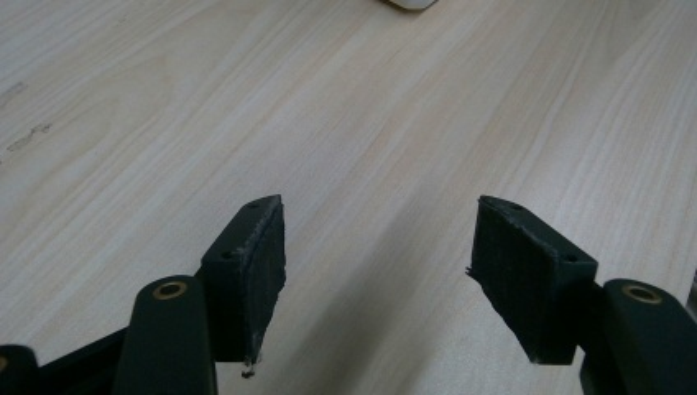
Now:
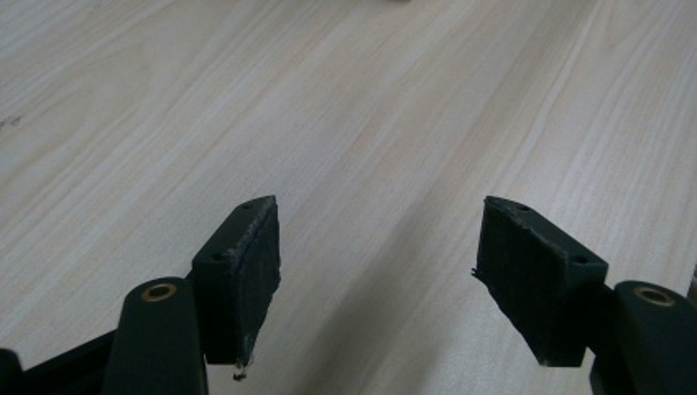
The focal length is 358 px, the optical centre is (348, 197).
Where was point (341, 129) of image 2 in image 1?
[354, 137]
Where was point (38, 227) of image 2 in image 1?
[67, 229]
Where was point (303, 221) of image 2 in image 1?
[319, 224]
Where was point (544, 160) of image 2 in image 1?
[549, 168]
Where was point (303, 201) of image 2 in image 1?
[318, 206]
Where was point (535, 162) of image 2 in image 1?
[540, 169]
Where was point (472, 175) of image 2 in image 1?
[480, 181]
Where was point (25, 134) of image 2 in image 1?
[55, 140]
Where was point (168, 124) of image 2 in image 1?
[190, 131]
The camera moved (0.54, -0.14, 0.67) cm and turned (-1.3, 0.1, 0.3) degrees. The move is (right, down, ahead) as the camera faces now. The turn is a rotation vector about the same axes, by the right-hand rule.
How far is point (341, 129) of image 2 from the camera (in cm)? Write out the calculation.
In image 1: (354, 137)
Lens distortion: small
Without the rotation = (354, 137) rotated by (1.3, -0.1, -0.3) degrees = (353, 129)
Disparity in x = 353 − 341 = 12 px
Pixels from centre = 353 − 348 = 5 px
Depth = (focal length × move right − pixels from centre × move ahead) ÷ disparity = (358 × 0.54 − 5 × 0.67) ÷ 12 = (193.32 − 3.35) ÷ 12 = 189.97 ÷ 12 = 15.8 cm
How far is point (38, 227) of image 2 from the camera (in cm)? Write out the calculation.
In image 1: (67, 229)
Lens distortion: small
Without the rotation = (67, 229) rotated by (1.3, -0.1, -0.3) degrees = (67, 222)
Disparity in x = 67 − 38 = 29 px
Pixels from centre = 67 − 348 = -281 px
Depth = (focal length × move right − pixels from centre × move ahead) ÷ disparity = (358 × 0.54 − (-281) × 0.67) ÷ 29 = (193.32 − (-188.27)) ÷ 29 = 381.59 ÷ 29 = 13.2 cm
